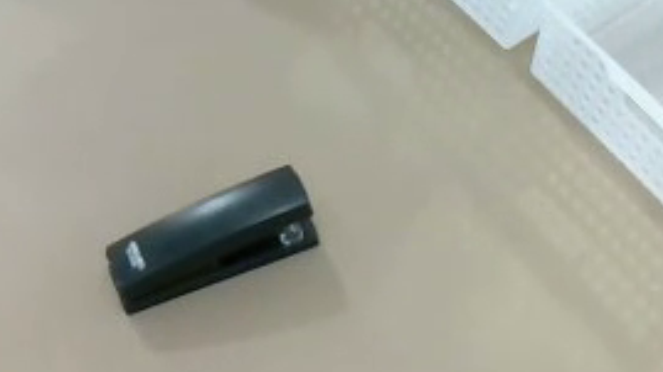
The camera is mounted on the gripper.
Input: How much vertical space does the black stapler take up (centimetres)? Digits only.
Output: 5.1
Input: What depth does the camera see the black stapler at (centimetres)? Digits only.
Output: 48.0
